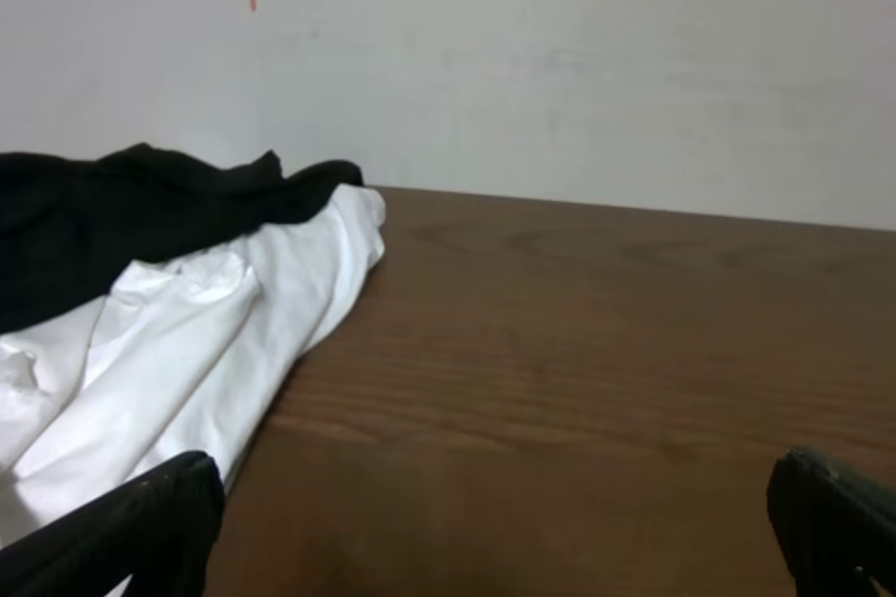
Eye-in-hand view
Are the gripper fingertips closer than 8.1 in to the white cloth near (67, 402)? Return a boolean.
False

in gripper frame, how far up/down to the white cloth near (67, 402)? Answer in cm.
Down 10.4 cm

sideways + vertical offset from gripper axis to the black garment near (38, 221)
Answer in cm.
Left 30.7 cm, down 6.5 cm

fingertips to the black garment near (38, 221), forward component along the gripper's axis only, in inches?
About 11.3 in

